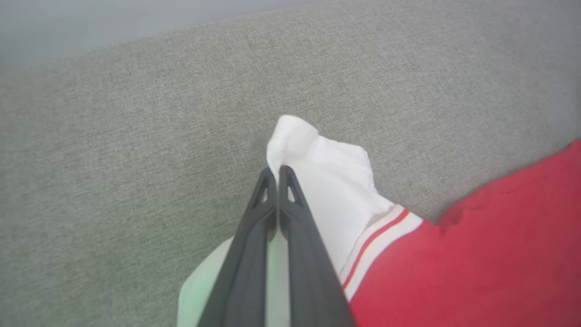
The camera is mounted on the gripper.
From where the picture was taken, the surface at (461, 311) is about 15 centimeters away.
From the lens, the surface at (81, 273) is about 12 centimeters away.
The surface at (389, 162) and the surface at (425, 120) are 5 centimeters apart.
The estimated depth of the surface at (425, 120) from the camera is 18 centimeters.
Given the surface at (426, 127) and the surface at (399, 226), the farther one from the lens is the surface at (426, 127).
